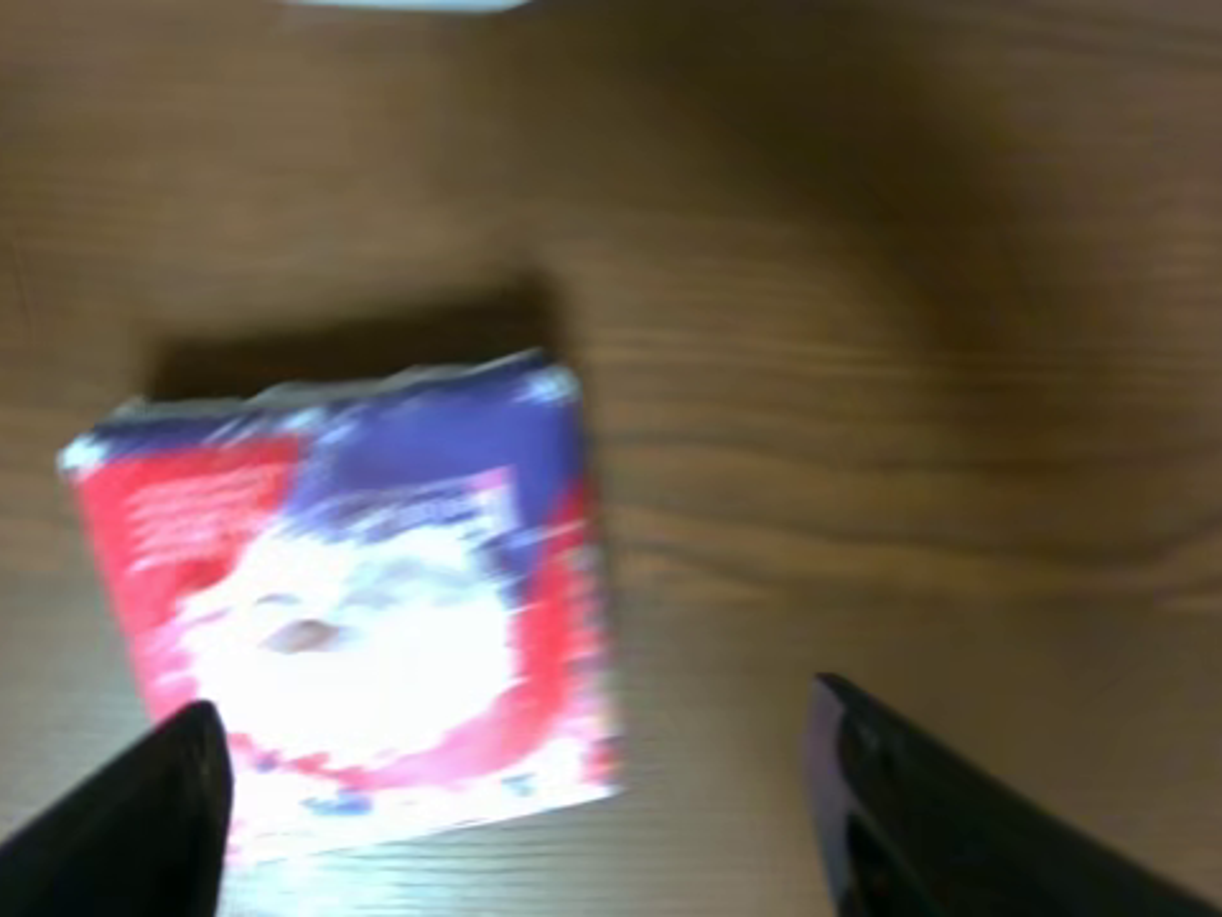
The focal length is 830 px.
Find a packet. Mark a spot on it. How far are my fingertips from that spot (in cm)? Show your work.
Where the fingertips would meet: at (492, 758), depth: about 9.5 cm
Packet: at (344, 548), depth: about 20.3 cm
Ahead = object depth - fingertip depth = 20.3 - 9.5 = 10.8 cm
Right of the fingertips: about -3.6 cm
Down from the fingertips: about -1.2 cm
Total distance = sqrt(ahead^2 + right^2 + down^2) = sqrt(10.8^2 + (-3.6)^2 + (-1.2)^2) = 11.4 cm
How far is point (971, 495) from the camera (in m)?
0.29
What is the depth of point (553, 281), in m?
0.27
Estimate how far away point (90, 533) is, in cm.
25.9
